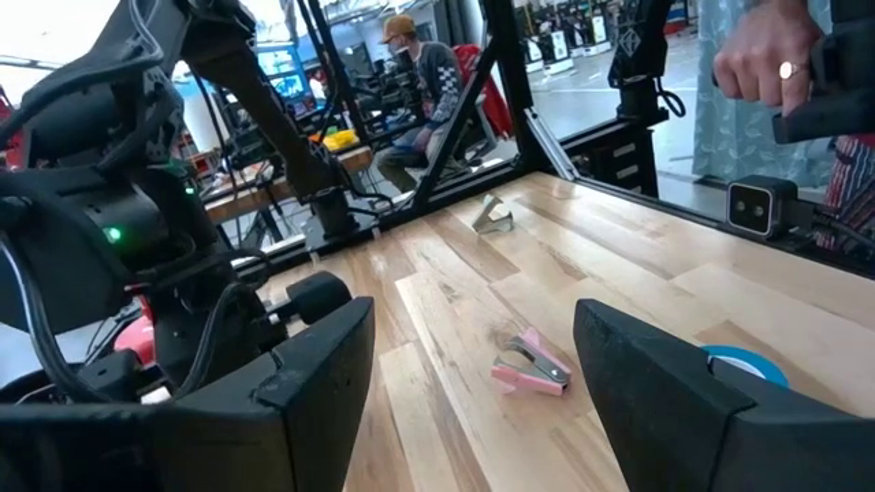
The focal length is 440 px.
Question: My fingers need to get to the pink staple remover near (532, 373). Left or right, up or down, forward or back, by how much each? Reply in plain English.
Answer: I'd say 5.7 cm right, 14.0 cm down and 17.7 cm forward.

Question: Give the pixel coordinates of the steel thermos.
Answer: This photo doesn't show any steel thermos.

